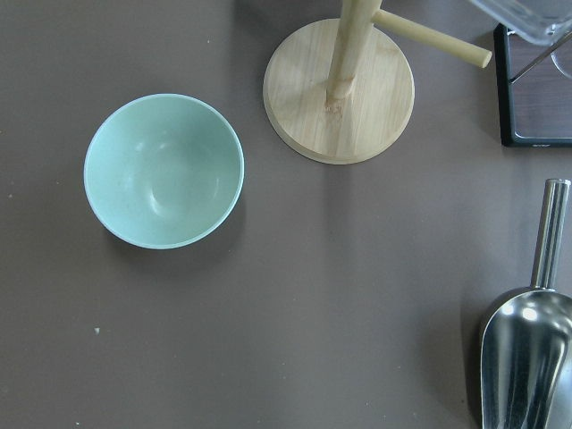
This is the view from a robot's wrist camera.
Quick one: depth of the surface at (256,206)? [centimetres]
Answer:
40.1
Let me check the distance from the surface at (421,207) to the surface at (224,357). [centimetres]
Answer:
23.4
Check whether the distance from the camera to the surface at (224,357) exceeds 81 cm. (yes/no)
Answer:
no
